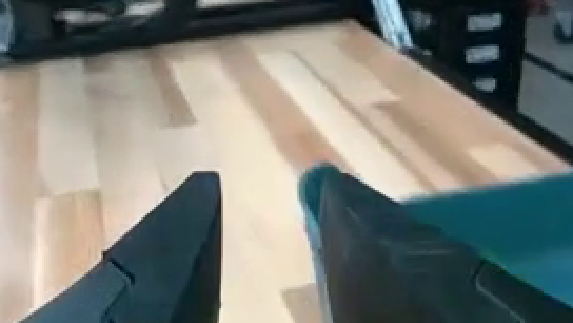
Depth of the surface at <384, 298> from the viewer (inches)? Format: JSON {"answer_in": 3.1}
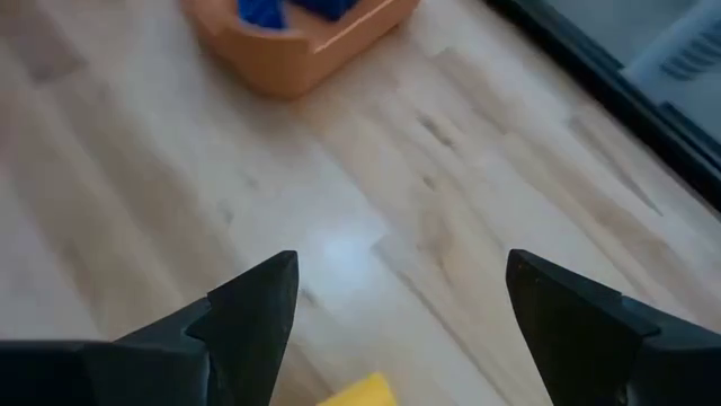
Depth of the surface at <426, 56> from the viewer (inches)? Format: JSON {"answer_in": 12.6}
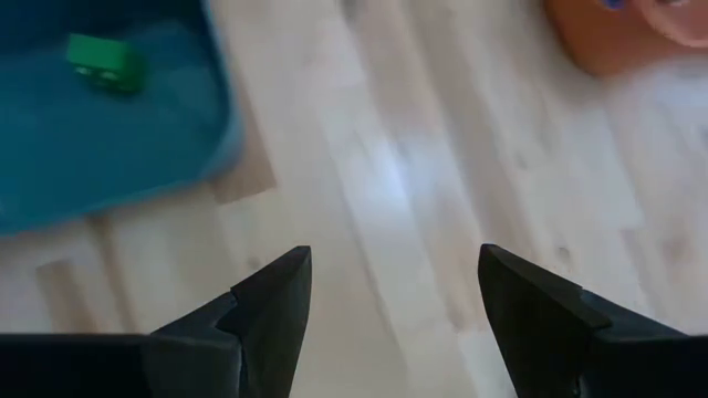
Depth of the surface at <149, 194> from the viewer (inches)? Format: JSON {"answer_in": 8.2}
